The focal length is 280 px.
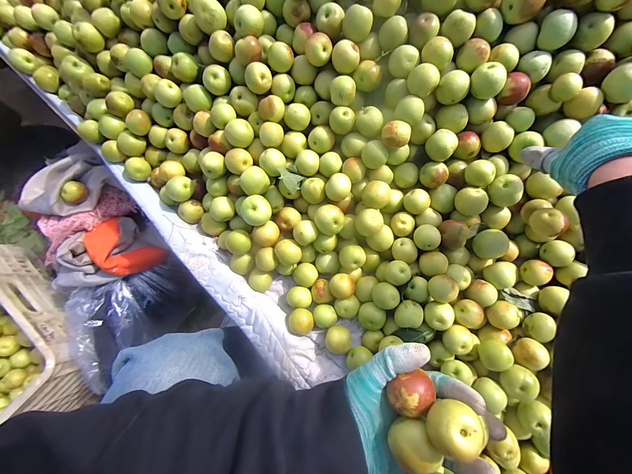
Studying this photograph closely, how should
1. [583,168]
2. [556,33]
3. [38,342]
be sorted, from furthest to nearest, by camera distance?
[38,342] → [556,33] → [583,168]

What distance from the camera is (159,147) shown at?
0.440 meters

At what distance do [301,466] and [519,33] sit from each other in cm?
51.5

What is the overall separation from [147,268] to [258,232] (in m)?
0.311

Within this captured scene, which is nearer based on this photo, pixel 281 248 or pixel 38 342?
pixel 281 248

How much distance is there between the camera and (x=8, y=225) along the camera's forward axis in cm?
76.4

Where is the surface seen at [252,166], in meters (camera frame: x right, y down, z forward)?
(-0.088, -0.098, 0.386)

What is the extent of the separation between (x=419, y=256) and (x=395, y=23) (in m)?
0.296

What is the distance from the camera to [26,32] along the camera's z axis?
475mm

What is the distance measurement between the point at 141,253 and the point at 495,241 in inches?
23.31

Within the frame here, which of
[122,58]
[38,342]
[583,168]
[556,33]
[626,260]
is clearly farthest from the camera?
[38,342]

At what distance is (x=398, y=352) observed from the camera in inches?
8.88

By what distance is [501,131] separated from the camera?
35.4cm

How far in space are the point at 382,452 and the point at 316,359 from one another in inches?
6.76

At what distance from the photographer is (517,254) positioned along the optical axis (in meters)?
0.402

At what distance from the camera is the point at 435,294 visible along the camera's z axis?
0.356 metres

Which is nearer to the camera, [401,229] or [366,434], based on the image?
[366,434]

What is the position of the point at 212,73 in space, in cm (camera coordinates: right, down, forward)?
(-14.2, -22.4, 38.1)

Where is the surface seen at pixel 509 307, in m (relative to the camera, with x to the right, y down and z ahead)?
(0.247, 0.090, 0.355)

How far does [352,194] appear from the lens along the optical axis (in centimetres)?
40.4

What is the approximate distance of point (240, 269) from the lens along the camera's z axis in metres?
0.410

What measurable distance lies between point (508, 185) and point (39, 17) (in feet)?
2.522

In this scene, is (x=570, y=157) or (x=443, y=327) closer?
(x=570, y=157)
